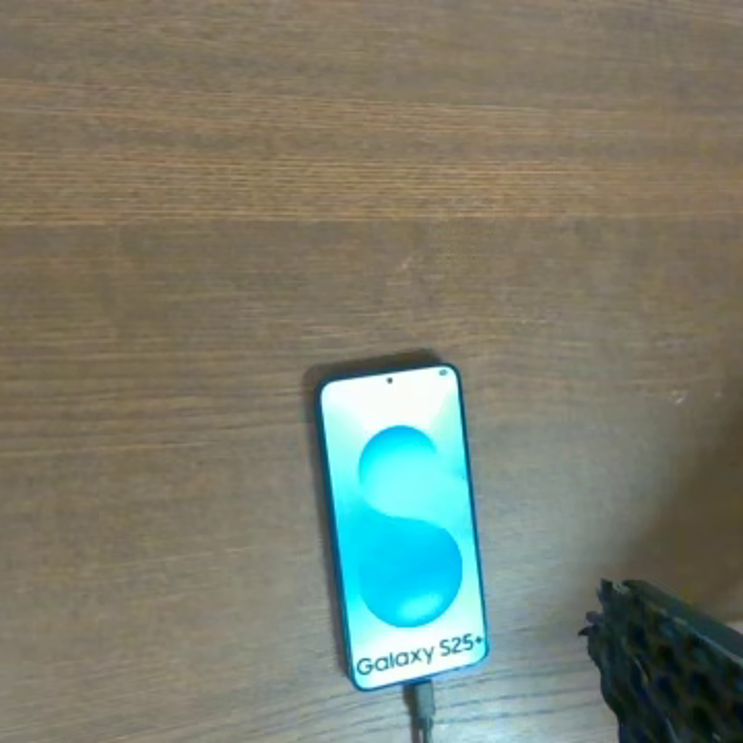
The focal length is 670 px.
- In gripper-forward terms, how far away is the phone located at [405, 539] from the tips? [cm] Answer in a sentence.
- Only counting the approach direction, the phone located at [405, 539] is forward of the fingertip plane by 19.0 cm.
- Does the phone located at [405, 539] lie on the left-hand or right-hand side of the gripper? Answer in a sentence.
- To line up with the phone located at [405, 539], the gripper must shift right.
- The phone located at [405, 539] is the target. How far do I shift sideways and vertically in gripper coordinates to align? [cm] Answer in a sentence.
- The in-plane displacement from the gripper axis to the phone located at [405, 539] amounts to 5.3 cm to the right and 14.8 cm down.
